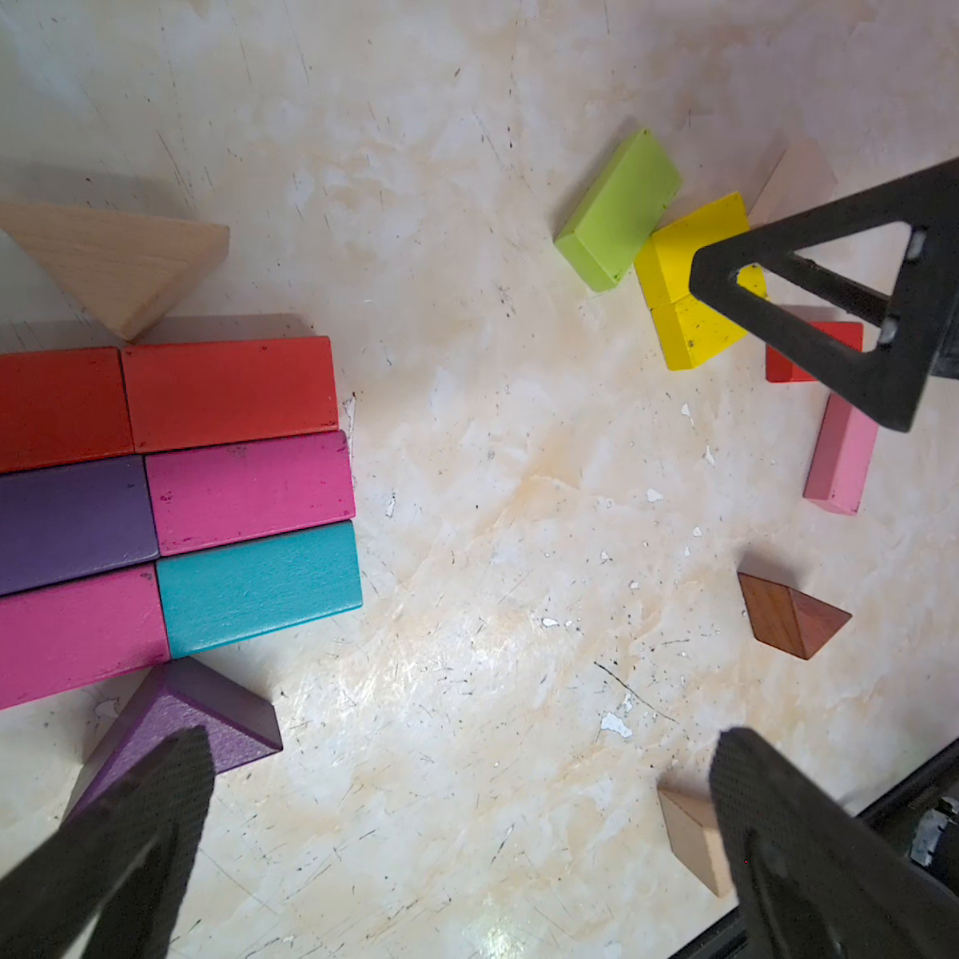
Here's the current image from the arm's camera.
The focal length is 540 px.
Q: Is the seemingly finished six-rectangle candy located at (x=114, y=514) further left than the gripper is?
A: yes
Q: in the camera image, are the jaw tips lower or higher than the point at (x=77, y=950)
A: The jaw tips are higher in the camera image.
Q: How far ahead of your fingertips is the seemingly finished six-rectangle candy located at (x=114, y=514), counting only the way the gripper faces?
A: Something like 6.7 centimetres.
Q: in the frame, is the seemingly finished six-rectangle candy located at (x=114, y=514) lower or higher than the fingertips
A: The seemingly finished six-rectangle candy located at (x=114, y=514) is higher in the frame.
